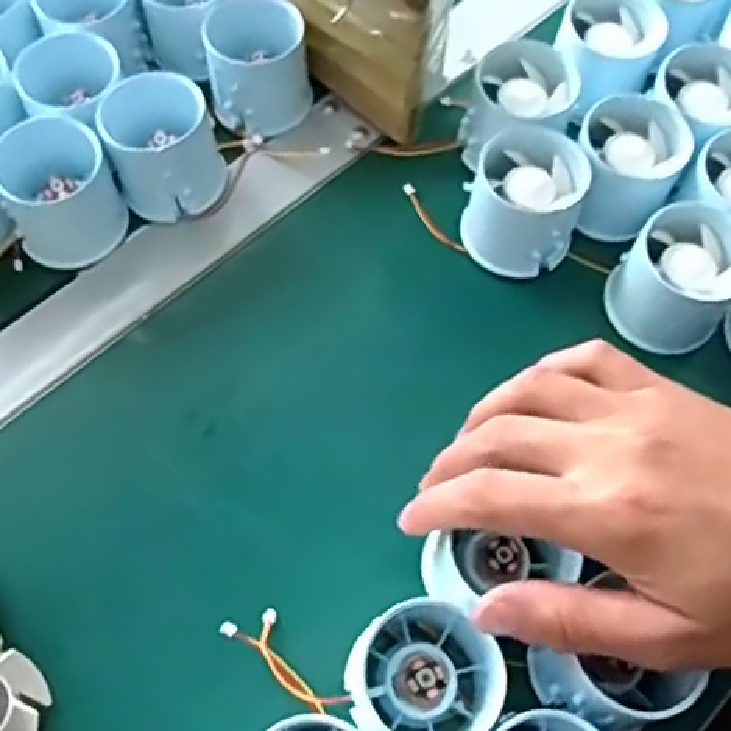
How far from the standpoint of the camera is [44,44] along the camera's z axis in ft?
1.451

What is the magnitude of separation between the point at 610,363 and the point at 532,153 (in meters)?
0.130

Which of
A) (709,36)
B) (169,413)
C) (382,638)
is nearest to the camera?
(382,638)

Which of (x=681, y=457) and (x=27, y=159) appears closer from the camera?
(x=681, y=457)

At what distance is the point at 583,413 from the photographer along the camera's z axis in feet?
1.073

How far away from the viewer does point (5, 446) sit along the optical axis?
37.9 centimetres

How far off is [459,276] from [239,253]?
110mm

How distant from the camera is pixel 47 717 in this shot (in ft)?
1.123

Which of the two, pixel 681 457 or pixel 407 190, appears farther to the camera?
pixel 407 190

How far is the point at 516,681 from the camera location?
0.362m

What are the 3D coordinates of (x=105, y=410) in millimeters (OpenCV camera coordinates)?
(-117, 20, 394)

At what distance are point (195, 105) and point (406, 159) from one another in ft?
0.374

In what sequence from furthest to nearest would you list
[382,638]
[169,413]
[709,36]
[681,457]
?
[709,36], [169,413], [382,638], [681,457]

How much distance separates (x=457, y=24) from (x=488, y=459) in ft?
0.964

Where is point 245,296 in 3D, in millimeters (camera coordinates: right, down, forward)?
(-58, -33, 423)

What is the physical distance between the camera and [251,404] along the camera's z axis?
405 millimetres

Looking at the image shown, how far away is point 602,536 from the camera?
0.947 feet

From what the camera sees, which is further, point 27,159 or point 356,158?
point 356,158

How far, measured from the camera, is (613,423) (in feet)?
1.026

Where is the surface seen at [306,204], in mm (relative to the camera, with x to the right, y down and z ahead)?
(-30, -82, 446)

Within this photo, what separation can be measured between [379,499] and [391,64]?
0.690 feet

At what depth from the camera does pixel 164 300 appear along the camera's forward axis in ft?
1.409

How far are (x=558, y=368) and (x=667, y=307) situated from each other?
0.239 ft
